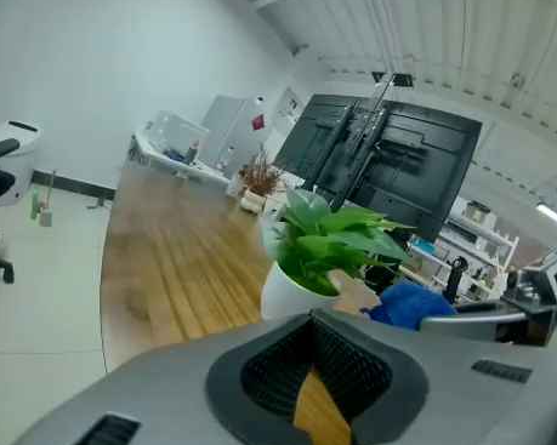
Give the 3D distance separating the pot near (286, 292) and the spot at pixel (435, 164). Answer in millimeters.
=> 888 mm
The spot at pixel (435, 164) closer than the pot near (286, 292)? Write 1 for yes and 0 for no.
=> 0
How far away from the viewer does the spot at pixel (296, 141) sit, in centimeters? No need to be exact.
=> 124 cm
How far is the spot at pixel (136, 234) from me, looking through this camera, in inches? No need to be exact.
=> 10 in
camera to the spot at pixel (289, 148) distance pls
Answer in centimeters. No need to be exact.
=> 127 cm
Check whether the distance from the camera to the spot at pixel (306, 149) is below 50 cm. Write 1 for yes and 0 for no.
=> 0
